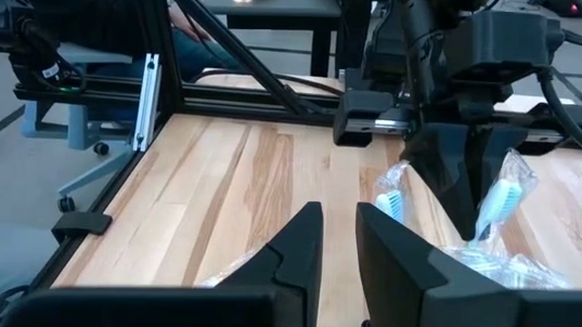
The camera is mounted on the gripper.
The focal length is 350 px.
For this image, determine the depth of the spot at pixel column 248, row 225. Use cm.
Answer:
43.5 centimeters
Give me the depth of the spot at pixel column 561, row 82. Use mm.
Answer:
2712 millimeters
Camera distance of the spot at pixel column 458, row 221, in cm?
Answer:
23.4 centimeters
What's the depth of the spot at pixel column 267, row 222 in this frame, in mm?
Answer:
438 millimeters
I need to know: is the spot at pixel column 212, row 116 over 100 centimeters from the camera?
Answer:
no
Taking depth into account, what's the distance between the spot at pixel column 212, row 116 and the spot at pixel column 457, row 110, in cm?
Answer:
45.4 centimeters
